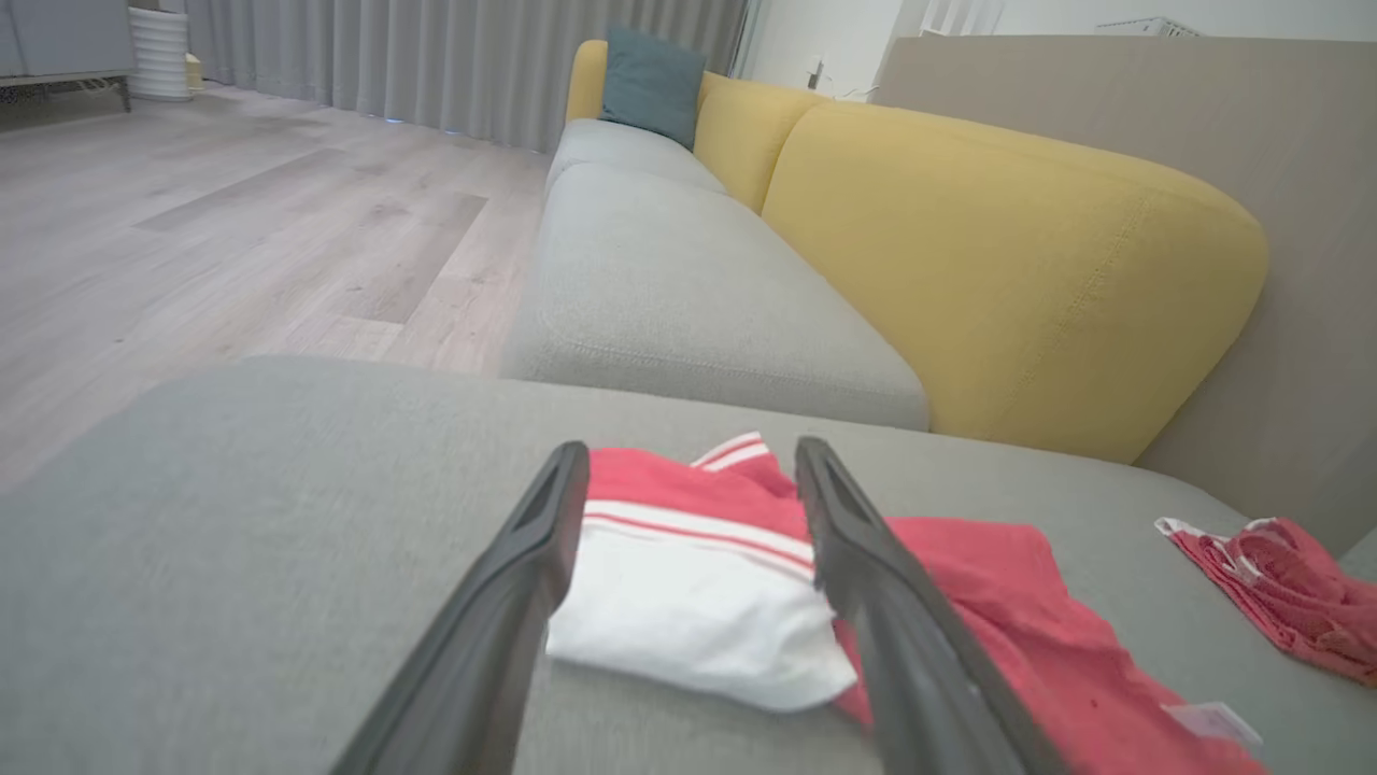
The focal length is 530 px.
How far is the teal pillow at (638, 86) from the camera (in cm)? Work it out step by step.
Physical size ≈ 43.5 cm
Edges: (604, 81), (697, 95)
Size in the image = sqrt((697 - 604)^2 + (95 - 81)^2) = 94 px
Depth = focal length * physical size / size in the image = 530 * 43.5 / 94 = 245.3 cm
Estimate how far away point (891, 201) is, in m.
0.957
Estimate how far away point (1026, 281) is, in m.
0.659
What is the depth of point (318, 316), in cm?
110.5
